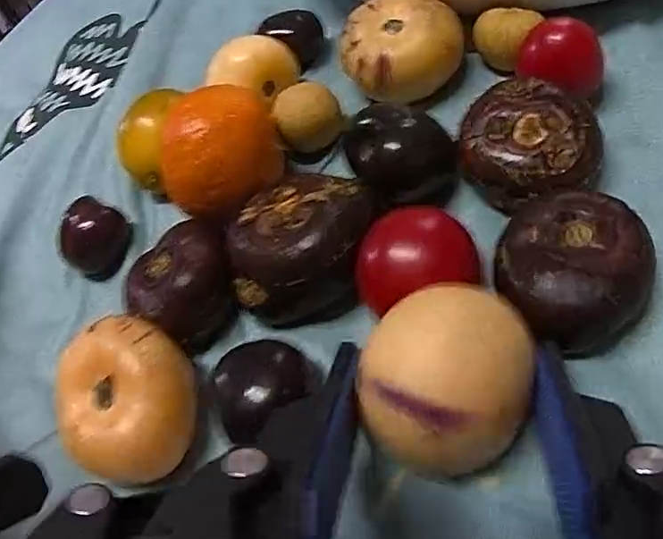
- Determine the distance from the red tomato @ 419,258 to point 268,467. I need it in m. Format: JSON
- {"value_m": 0.064}
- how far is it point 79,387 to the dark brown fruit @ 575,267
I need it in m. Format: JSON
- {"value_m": 0.132}
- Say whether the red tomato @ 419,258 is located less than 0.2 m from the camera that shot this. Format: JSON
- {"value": true}
